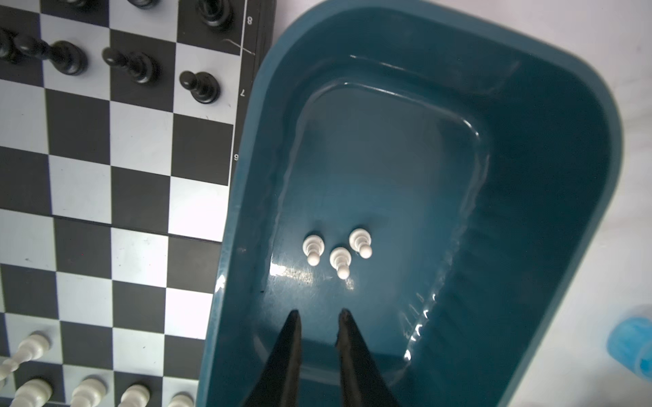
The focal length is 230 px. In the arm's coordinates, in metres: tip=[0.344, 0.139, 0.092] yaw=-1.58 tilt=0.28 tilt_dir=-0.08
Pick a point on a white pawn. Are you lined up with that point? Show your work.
White pawn: at (340, 256)
Going straight down, the gripper lands at: (313, 257)
Error right in the picture ≈ 0.020 m
Error up in the picture ≈ -0.006 m
Picture right, in the arm's axes = (cos(yaw), sin(yaw)) = (cos(-1.58), sin(-1.58)) = (-0.009, -1.000)
Picture up, in the arm's axes = (-sin(yaw), cos(yaw)) = (1.000, -0.009)
Move = error right · picture right + error up · picture up = 0.020 · (-0.009, -1.000) + (-0.006) · (1.000, -0.009) = (-0.006, -0.020) m
Goal = tip + move = (0.344, 0.139) + (-0.006, -0.020) = (0.338, 0.119) m
Length of the move = √((-0.006)² + (-0.020)²) = 0.021 m
Lined up (within 0.02 m)? 0.021 ≥ 0.02, so no
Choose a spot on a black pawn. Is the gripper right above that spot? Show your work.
Black pawn: at (200, 82)
Going straight down, the gripper lands at: (313, 257)
Error right in the picture ≈ -0.060 m
Error up in the picture ≈ 0.097 m
Picture right, in the arm's axes = (cos(yaw), sin(yaw)) = (cos(-1.58), sin(-1.58)) = (-0.009, -1.000)
Picture up, in the arm's axes = (-sin(yaw), cos(yaw)) = (1.000, -0.009)
Move = error right · picture right + error up · picture up = -0.060 · (-0.009, -1.000) + 0.097 · (1.000, -0.009) = (0.098, 0.059) m
Goal = tip + move = (0.344, 0.139) + (0.098, 0.059) = (0.442, 0.198) m
Length of the move = √(0.098² + 0.059²) = 0.114 m
Lined up (within 0.02 m)? 0.114 ≥ 0.02, so no
